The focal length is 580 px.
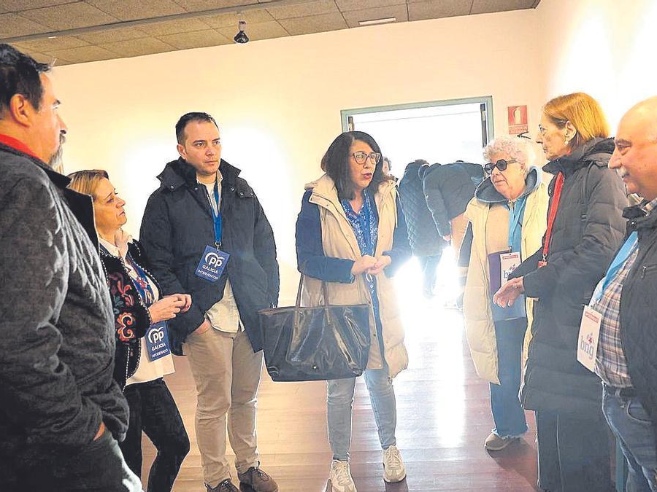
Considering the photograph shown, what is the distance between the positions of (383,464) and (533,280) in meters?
1.22

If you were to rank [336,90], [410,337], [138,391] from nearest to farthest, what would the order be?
[138,391] < [410,337] < [336,90]

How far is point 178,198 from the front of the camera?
2.41 meters

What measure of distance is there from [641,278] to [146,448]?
285 centimetres

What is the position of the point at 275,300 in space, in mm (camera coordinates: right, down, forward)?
(-241, 250, 2662)

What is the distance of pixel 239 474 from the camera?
8.81ft

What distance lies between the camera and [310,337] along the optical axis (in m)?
2.33

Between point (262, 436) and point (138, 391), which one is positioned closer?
point (138, 391)

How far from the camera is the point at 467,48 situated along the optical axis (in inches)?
248

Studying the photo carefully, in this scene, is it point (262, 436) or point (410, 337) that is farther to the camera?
point (410, 337)

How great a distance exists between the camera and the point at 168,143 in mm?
7074

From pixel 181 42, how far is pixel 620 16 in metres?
4.63

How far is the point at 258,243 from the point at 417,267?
463 centimetres

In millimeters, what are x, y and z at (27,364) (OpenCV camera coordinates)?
(-531, 210, 1042)

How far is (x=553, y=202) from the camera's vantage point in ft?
7.11

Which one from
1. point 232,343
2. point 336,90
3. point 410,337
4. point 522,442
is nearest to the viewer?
point 232,343

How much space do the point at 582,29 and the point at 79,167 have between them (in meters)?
5.96

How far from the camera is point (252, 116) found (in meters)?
6.82

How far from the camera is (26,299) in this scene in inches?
41.2

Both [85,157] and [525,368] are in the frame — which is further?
[85,157]

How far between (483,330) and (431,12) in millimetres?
4348

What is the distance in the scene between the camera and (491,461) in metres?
2.82

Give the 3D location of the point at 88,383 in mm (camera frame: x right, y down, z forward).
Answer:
(-487, 280, 1196)
